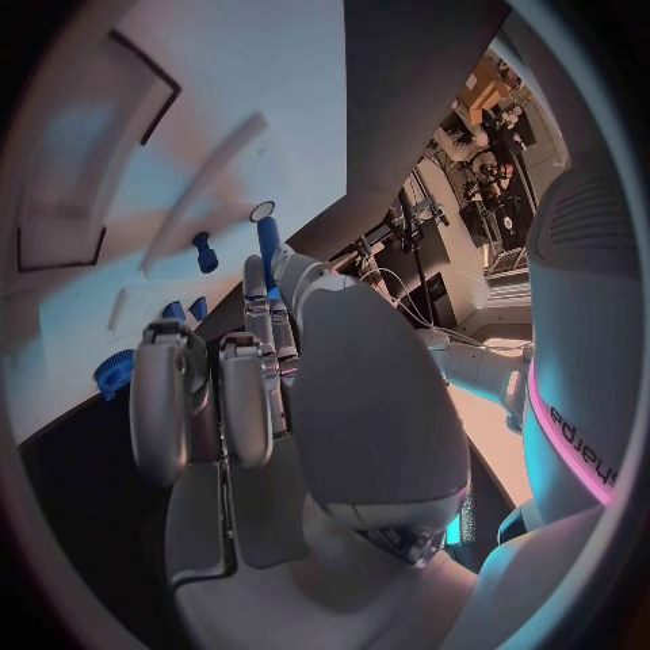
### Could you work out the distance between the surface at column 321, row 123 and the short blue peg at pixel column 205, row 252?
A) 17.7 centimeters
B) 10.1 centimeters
B) 10.1 centimeters

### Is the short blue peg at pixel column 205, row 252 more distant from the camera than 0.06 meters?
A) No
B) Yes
B) Yes

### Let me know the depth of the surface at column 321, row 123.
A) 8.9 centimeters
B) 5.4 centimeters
A) 8.9 centimeters

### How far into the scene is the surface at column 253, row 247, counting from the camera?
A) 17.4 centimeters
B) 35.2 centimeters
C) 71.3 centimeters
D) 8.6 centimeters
A) 17.4 centimeters

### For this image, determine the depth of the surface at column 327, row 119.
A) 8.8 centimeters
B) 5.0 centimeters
A) 8.8 centimeters

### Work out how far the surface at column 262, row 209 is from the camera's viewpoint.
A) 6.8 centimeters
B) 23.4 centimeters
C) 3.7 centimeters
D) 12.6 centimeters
D) 12.6 centimeters

